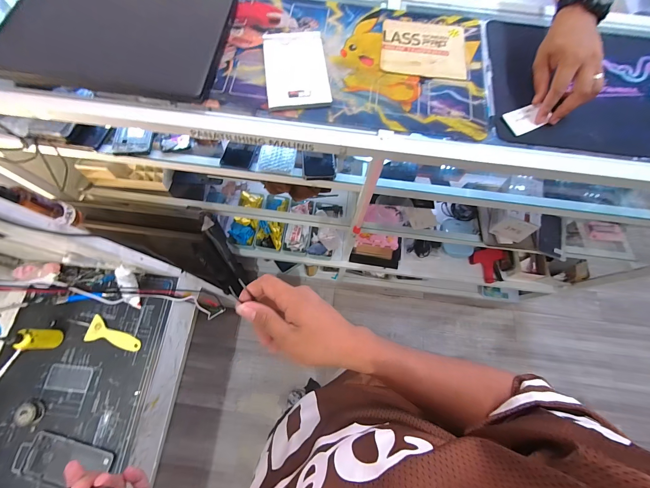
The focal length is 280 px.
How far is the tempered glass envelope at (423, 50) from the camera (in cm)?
51.8
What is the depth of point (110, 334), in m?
0.62
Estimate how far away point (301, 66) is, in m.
0.49
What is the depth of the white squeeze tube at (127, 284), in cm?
60.9
